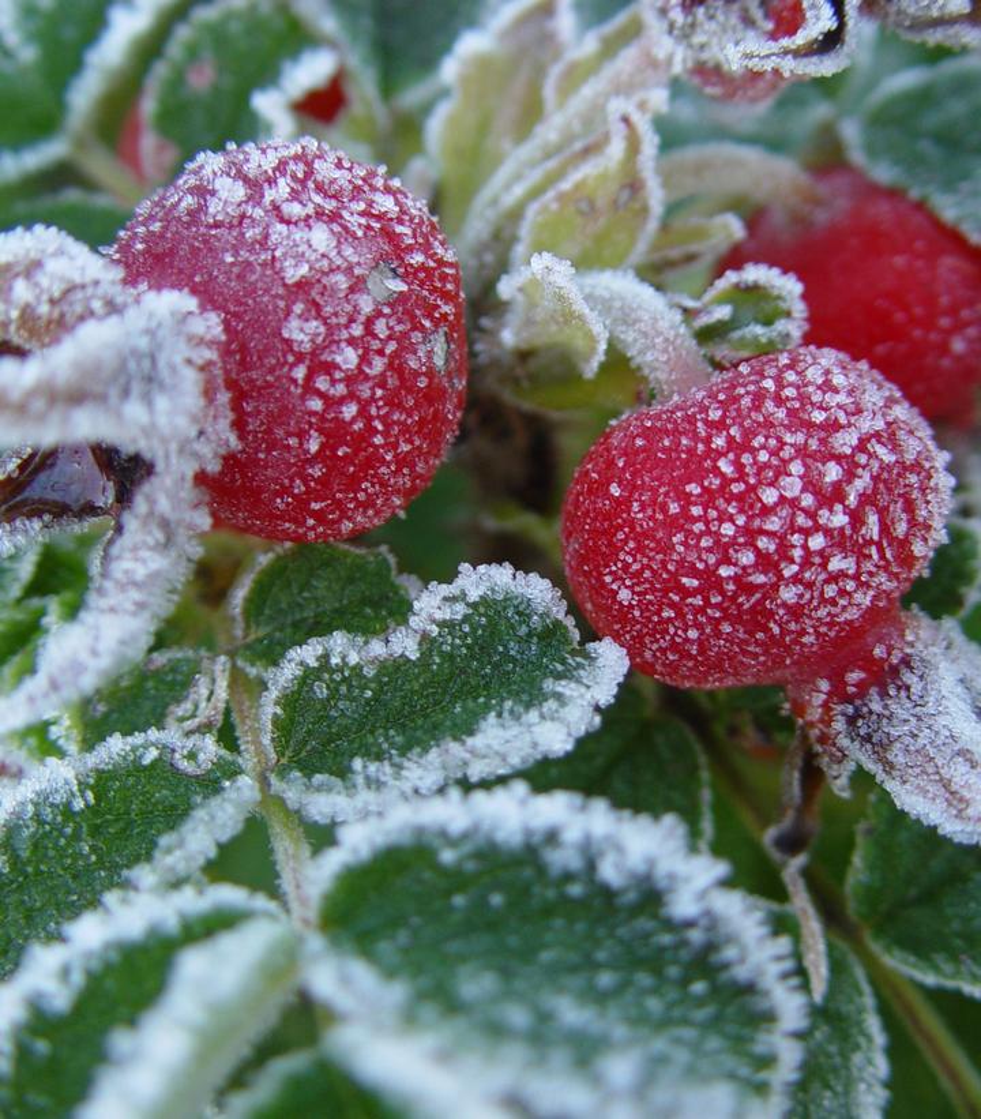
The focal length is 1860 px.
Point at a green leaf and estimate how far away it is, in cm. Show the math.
Position in the image: (556, 958)
Endpoints: (323, 889), (797, 1028)
Apparent size = sqrt((797 - 323)^2 + (1028 - 889)^2) = 494 px
Real size ≈ 2.4 cm
Distance from the camera = focal length * real size / apparent size = 1860 * 2.4 / 494 = 9.0 cm
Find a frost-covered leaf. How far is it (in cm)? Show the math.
Position in the image: (433, 697)
Endpoints: (270, 759), (611, 642)
Apparent size = sqrt((611 - 270)^2 + (759 - 642)^2) = 361 px
Real size ≈ 2.1 cm
Distance from the camera = focal length * real size / apparent size = 1860 * 2.1 / 361 = 10.8 cm
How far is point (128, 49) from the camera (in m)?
0.145
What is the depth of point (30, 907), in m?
0.106
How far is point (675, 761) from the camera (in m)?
0.128
